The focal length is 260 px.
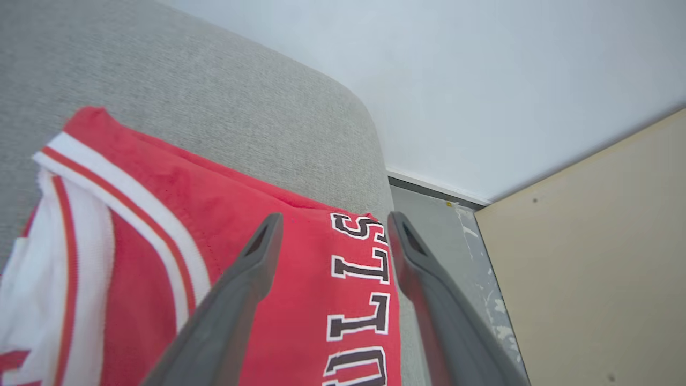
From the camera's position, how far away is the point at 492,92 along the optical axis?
0.535 metres

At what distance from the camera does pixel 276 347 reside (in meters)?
0.127

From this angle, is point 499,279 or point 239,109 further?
point 499,279

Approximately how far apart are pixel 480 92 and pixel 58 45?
24.22 inches

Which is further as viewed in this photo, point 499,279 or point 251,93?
point 499,279

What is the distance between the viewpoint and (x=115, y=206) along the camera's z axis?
0.120 meters

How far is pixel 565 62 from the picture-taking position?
479mm

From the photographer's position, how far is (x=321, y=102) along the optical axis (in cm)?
30.0

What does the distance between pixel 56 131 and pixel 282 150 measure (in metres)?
0.142

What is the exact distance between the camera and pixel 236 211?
144 mm

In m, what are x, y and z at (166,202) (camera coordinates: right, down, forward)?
(-0.086, -0.005, 0.126)

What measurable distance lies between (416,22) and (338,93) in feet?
0.704

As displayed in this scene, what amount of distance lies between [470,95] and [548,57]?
14.4 centimetres

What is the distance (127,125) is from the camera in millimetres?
163

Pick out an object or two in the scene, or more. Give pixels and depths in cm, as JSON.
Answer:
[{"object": "garment", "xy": [161, 214], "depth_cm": 12.4}, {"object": "beige panel", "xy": [589, 242], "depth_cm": 60.2}]

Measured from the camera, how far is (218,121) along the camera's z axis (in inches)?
8.08

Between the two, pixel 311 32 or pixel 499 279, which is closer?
pixel 311 32

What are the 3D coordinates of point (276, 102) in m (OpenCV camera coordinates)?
(-0.065, -0.107, 0.254)
